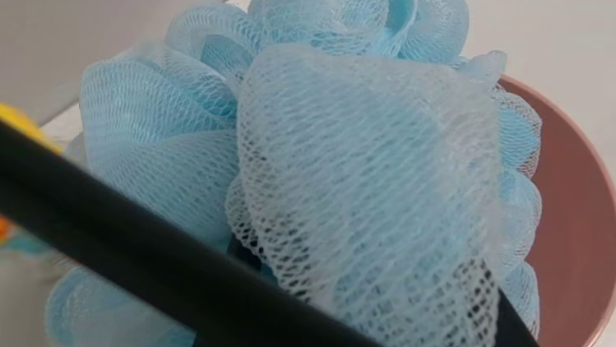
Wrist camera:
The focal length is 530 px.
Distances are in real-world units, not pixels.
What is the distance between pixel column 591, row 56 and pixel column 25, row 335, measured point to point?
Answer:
37.7 centimeters
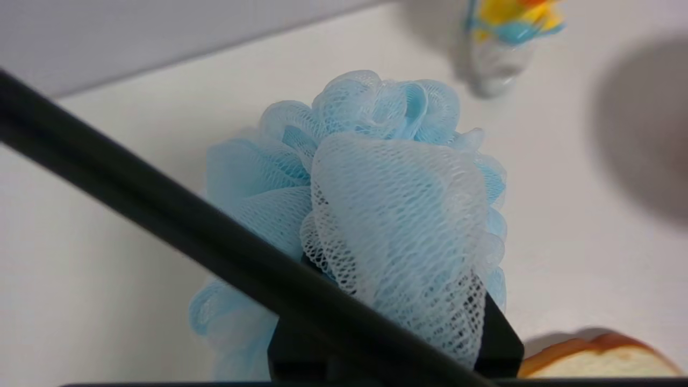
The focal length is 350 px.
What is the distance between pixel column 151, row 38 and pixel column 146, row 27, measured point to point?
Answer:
1.4 centimeters
